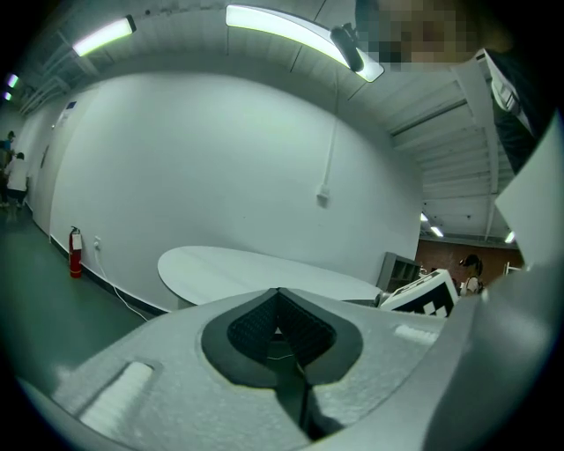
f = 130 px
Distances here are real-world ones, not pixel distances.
the spot at (x=285, y=172) distance from the spot at (x=256, y=118): 502 millimeters
point-to-point distance the spot at (x=323, y=208)–the spot at (x=206, y=162): 933 millimeters
range to the spot at (x=206, y=162): 798 millimeters
the spot at (x=167, y=255) camera distance: 395 millimeters
farther of the spot at (x=263, y=270) and the spot at (x=285, y=172): the spot at (x=285, y=172)
distance camera to the spot at (x=270, y=253): 929 millimeters
